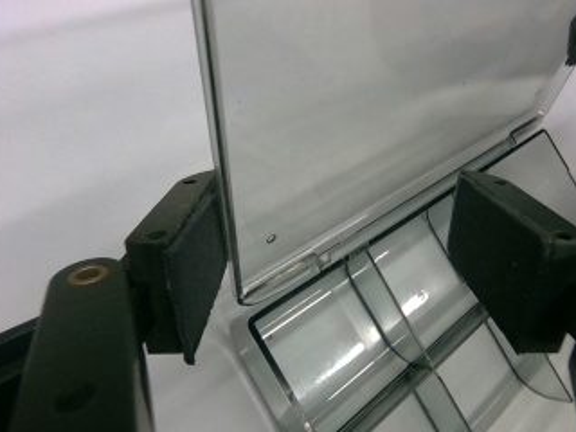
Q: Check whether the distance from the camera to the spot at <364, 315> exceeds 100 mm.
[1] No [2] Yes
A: [2] Yes
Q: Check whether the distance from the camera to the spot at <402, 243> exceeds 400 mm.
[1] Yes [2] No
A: [2] No
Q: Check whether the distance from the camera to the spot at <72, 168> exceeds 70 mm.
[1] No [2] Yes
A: [2] Yes
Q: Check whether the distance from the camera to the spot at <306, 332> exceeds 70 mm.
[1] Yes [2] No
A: [1] Yes
